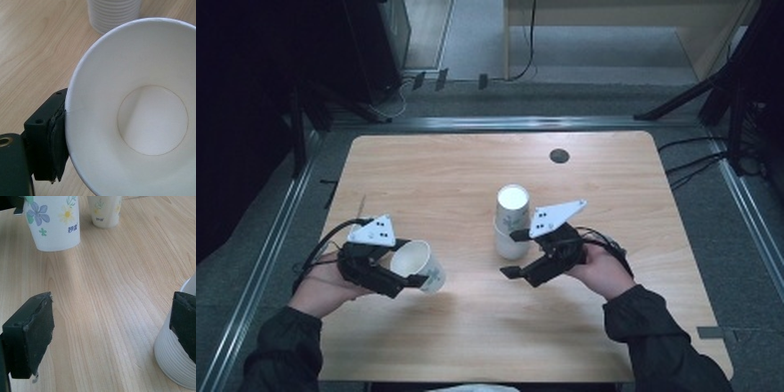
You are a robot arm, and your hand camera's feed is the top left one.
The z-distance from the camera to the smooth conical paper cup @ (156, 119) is 121mm.
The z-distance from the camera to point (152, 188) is 81mm.
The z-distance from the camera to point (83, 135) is 89mm.
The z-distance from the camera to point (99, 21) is 257mm.
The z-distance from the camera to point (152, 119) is 122mm.
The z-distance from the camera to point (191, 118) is 106mm.
